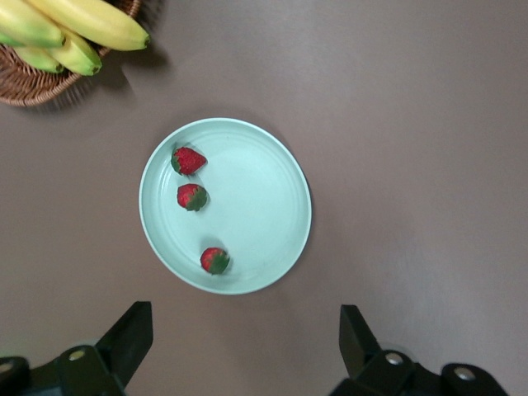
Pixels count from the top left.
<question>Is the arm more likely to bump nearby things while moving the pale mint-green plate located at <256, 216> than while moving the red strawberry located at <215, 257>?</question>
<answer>yes</answer>
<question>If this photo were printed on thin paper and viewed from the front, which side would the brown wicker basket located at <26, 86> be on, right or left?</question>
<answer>left</answer>
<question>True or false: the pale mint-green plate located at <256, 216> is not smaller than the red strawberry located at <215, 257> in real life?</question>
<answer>true</answer>
